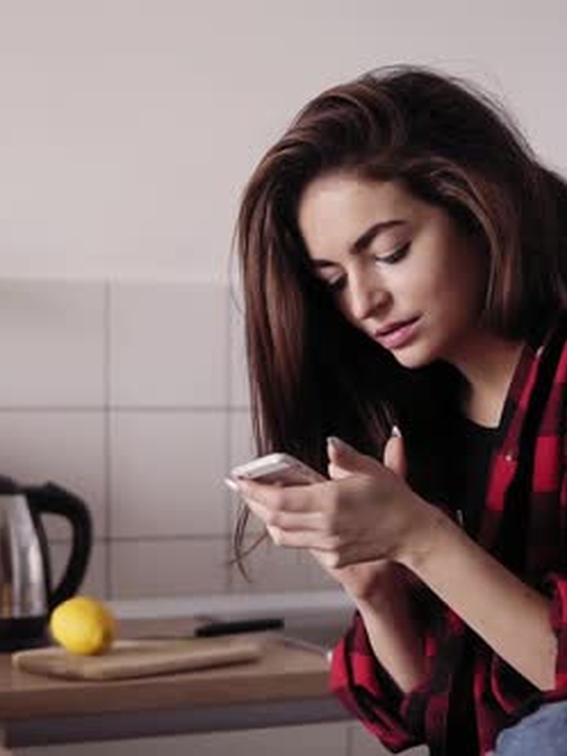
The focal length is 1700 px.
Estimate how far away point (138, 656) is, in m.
2.148
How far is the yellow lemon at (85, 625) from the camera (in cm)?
218.9
